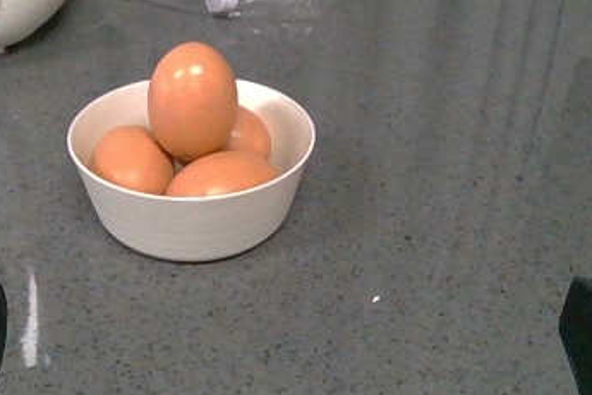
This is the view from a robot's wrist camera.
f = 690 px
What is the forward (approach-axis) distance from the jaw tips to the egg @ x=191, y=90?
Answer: 206mm.
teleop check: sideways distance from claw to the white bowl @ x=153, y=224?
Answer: Left by 35mm.
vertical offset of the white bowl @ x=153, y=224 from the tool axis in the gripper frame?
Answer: Down by 108mm.
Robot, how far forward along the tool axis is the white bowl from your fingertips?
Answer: 164mm.
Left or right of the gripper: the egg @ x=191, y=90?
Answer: Left.
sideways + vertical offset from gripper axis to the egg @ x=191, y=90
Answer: Left by 19mm / down by 64mm.
